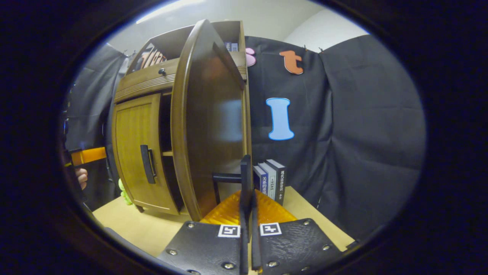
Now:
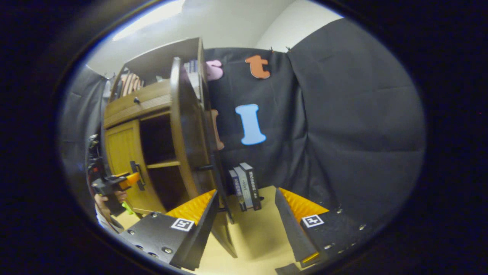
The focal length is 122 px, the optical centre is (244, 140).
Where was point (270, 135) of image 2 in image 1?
[298, 133]
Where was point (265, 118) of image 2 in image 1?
[296, 115]
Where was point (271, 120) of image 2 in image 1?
[301, 117]
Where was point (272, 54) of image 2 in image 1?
[305, 52]
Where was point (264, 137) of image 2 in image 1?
[291, 134]
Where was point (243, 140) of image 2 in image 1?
[270, 135]
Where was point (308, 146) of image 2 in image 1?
[330, 150]
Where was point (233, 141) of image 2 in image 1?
[259, 134]
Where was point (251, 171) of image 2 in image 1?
[283, 170]
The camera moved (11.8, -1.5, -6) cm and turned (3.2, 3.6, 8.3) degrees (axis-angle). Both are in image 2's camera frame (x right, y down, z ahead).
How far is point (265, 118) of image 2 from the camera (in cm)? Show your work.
Same point in image 1: (296, 115)
Lens distortion: too large to triangulate
Depth by eye ≈ 84.2 cm
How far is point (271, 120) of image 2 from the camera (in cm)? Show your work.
Same point in image 1: (301, 117)
Lens distortion: too large to triangulate
Depth by eye ≈ 84.5 cm
